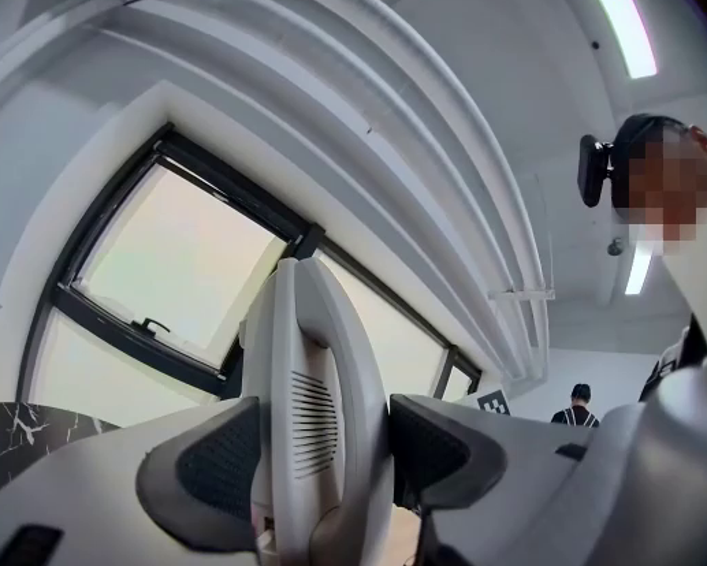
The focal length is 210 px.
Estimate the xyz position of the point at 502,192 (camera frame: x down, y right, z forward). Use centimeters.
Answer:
(-36.7, 60.3, 72.3)

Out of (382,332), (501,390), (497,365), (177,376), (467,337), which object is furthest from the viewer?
(497,365)

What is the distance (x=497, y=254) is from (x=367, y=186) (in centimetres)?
78.9

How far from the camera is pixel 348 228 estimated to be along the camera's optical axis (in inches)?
39.56

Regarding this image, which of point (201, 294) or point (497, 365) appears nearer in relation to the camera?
point (201, 294)

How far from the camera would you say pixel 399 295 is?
146.6 centimetres

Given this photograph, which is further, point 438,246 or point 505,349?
point 505,349

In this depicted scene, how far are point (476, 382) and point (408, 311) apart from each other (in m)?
1.631

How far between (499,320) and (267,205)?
6.410 ft

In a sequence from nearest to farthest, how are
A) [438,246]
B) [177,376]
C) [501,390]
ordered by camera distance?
[501,390] → [177,376] → [438,246]

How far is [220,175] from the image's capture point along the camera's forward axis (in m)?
0.804

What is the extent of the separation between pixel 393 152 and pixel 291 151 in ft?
1.333

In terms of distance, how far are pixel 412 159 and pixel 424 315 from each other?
115.3cm

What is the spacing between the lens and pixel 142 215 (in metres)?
0.636

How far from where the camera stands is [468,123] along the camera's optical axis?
0.569 metres

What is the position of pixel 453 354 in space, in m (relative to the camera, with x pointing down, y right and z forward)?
(0.666, 0.959, 1.827)

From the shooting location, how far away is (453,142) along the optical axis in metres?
0.664

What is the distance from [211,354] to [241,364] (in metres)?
0.170

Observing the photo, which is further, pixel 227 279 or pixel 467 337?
pixel 467 337

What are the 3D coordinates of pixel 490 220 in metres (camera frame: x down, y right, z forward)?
(-0.299, 0.653, 0.897)

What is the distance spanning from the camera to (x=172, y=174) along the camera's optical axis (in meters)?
0.713

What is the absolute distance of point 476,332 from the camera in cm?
161.0

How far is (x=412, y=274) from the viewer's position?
44.64 inches
